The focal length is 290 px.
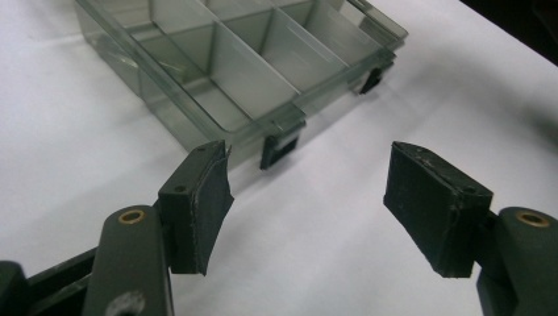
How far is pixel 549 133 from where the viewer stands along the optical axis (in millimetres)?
307

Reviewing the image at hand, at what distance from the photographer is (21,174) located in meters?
0.122

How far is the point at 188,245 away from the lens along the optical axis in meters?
0.068

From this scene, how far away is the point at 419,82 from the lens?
27.8 cm

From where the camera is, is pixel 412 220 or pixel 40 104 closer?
pixel 412 220

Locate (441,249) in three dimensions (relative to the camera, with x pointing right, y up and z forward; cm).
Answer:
(3.9, -2.2, 6.9)

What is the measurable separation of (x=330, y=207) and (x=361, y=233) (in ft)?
0.073

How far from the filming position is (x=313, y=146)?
0.186 m

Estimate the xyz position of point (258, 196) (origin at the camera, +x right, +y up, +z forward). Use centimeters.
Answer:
(-1.1, -2.1, 15.3)

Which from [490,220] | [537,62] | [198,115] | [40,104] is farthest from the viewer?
[537,62]

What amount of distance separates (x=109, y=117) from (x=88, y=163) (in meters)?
0.029

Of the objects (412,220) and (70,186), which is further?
(70,186)

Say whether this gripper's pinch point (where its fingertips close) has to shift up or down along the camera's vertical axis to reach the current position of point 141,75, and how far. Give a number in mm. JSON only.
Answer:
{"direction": "up", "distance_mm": 43}

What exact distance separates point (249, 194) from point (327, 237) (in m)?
0.047

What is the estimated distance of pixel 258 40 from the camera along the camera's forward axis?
0.198m

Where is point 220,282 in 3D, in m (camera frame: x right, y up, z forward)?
(-0.026, -0.054, 0.124)

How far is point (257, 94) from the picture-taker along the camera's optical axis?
0.540 ft

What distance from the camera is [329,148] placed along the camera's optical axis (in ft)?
0.623

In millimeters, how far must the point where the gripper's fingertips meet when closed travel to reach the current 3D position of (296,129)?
42

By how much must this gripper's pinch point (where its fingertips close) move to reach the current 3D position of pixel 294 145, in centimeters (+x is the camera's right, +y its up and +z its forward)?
(-0.1, 0.9, 5.4)

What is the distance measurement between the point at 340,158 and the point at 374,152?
3.1cm

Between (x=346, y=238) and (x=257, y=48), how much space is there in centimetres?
14.3

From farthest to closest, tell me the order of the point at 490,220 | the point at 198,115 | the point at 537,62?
the point at 537,62 > the point at 198,115 > the point at 490,220

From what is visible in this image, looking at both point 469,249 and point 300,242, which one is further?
point 300,242

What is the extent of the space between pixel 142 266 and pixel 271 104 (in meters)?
0.123

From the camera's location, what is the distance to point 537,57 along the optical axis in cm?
42.5

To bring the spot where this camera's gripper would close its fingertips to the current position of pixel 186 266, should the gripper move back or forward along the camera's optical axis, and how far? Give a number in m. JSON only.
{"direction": "back", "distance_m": 0.043}
